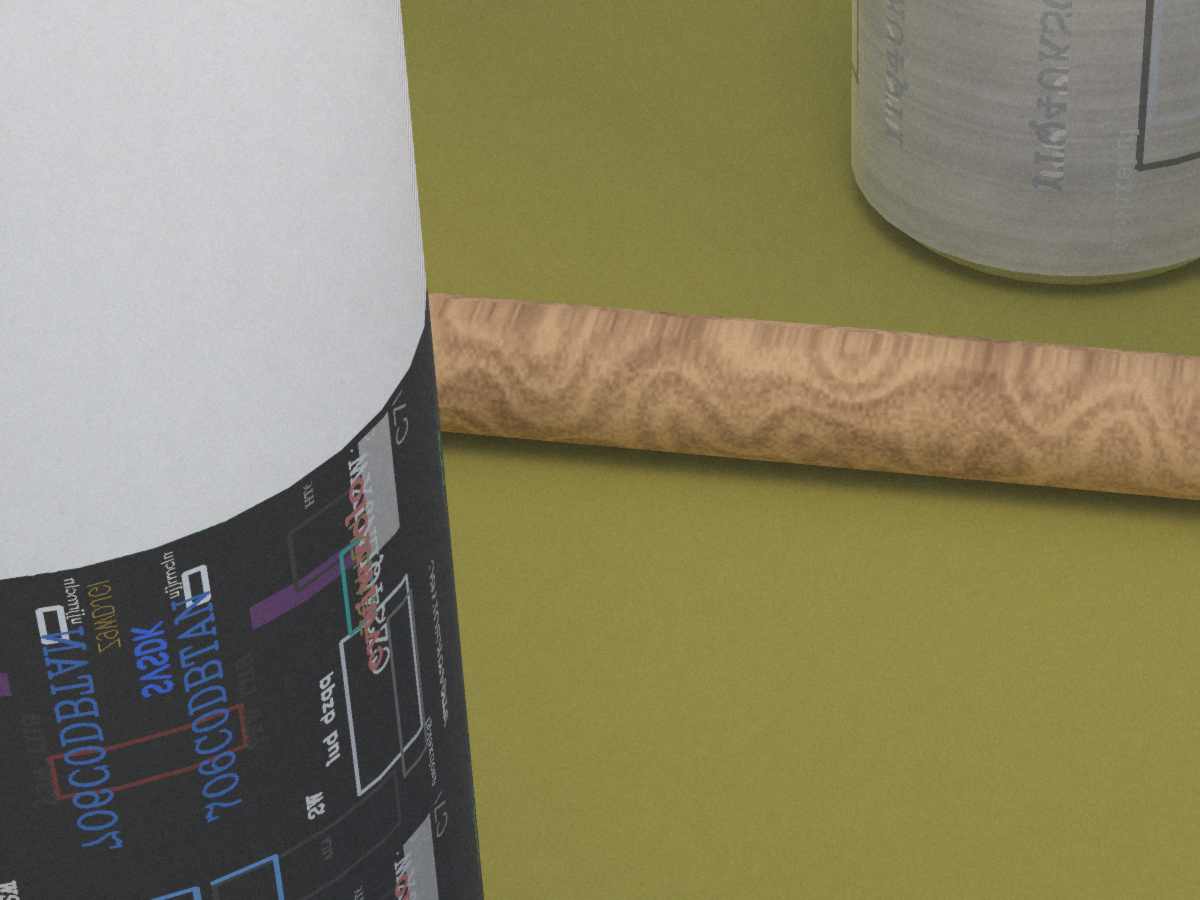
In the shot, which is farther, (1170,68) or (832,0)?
(832,0)

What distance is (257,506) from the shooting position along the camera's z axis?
31.7 cm

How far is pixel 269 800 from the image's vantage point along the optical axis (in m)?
0.337

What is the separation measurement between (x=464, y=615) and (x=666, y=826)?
2.48 inches

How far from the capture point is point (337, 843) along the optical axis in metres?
0.348

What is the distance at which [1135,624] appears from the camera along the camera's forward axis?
534mm

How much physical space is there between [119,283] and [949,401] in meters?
0.278

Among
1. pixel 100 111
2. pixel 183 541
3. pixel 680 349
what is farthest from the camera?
pixel 680 349

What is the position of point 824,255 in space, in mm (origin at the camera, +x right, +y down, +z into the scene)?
(44, -38, 627)

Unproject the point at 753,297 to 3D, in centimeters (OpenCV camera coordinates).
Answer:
(3.0, -2.9, 61.6)

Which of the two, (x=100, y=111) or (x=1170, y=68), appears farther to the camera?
(x=1170, y=68)

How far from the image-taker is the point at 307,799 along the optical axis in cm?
34.1

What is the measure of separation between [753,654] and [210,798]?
210 millimetres

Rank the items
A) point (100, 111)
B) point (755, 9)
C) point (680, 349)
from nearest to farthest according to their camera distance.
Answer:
point (100, 111), point (680, 349), point (755, 9)

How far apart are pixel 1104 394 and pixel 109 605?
27.0 cm

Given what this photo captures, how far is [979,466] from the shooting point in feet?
1.820

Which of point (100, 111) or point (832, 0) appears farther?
point (832, 0)

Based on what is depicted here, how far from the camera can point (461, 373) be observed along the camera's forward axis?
56.7 cm

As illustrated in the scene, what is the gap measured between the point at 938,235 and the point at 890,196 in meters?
0.014

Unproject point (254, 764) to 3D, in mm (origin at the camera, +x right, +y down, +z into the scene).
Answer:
(-36, 33, 333)

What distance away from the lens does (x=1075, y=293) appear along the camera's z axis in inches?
24.11

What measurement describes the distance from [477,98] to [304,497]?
1.209 feet

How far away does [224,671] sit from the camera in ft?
1.065
